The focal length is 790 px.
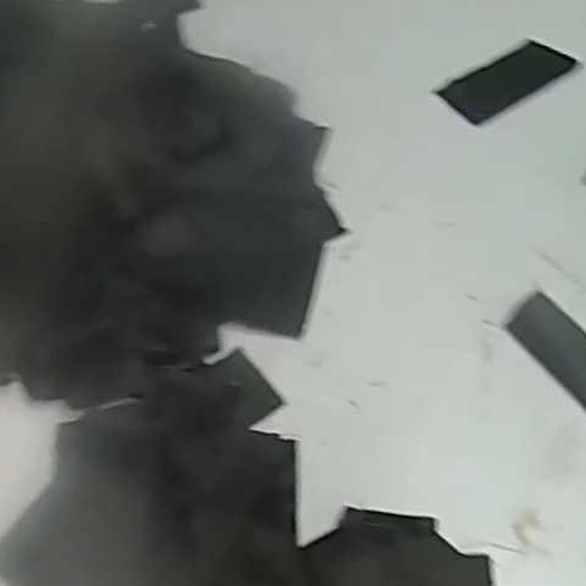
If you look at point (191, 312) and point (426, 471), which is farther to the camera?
point (191, 312)

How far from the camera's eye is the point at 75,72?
550 millimetres

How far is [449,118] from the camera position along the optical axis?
0.675 meters

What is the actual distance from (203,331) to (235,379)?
0.040 m

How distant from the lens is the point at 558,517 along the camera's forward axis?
1.537ft

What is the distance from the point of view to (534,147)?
0.646 m

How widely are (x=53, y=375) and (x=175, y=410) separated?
0.081m

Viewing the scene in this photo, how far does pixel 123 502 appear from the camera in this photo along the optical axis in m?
0.462

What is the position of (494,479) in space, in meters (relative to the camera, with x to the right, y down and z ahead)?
(0.123, 0.115, 0.481)

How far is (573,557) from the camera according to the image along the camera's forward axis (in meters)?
0.453

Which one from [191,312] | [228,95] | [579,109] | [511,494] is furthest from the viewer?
[579,109]

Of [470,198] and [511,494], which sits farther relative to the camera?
[470,198]

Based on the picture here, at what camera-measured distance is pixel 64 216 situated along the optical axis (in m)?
0.508

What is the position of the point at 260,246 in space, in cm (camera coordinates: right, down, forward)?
(-2.3, -3.2, 56.0)

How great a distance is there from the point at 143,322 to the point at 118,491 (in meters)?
0.114

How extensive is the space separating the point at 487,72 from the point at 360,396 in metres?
0.340

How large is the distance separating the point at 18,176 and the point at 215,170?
0.439 ft

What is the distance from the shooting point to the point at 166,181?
0.541 metres

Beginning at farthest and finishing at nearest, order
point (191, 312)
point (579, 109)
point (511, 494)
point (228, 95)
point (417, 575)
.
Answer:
1. point (579, 109)
2. point (228, 95)
3. point (191, 312)
4. point (511, 494)
5. point (417, 575)

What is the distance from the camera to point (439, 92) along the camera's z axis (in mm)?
694

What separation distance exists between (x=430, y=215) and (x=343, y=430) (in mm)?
193

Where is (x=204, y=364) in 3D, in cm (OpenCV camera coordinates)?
(-6.0, 4.8, 52.9)
